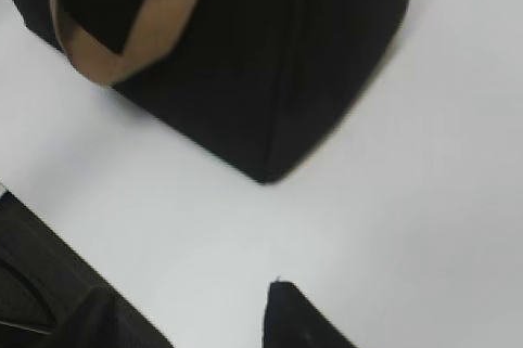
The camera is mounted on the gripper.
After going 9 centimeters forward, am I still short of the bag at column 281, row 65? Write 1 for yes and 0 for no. 1
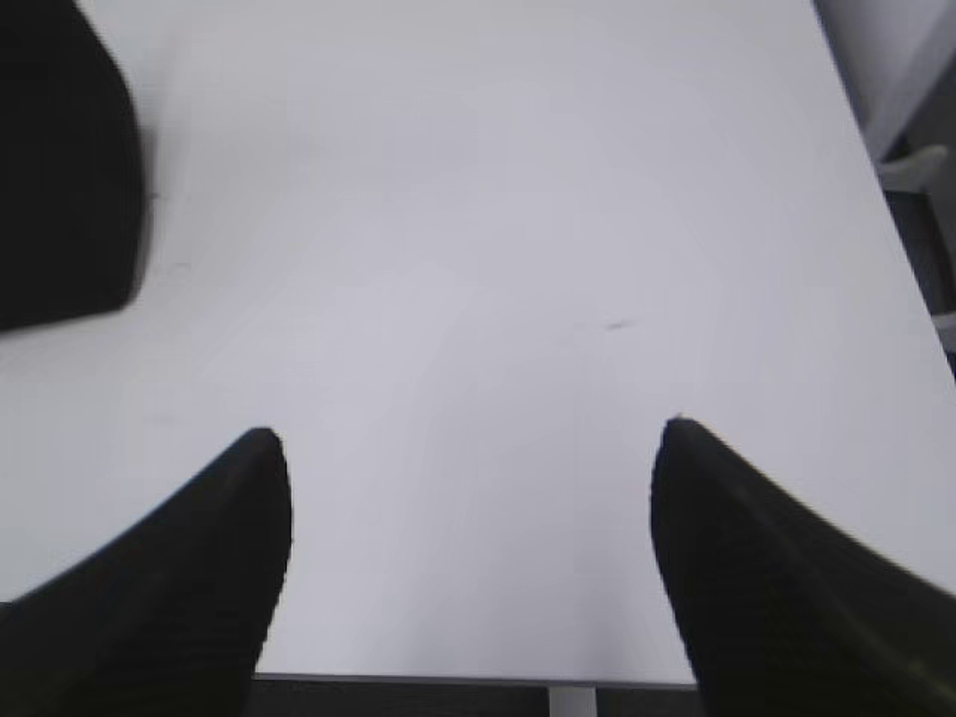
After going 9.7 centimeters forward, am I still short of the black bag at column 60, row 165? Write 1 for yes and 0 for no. 1
